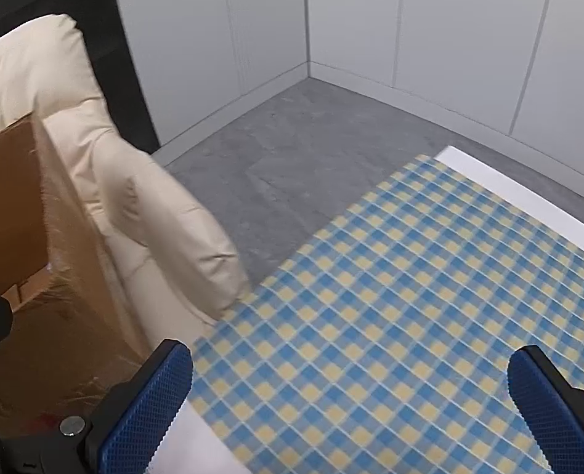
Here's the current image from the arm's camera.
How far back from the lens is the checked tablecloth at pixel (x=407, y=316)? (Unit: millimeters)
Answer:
Estimated at 345 mm.
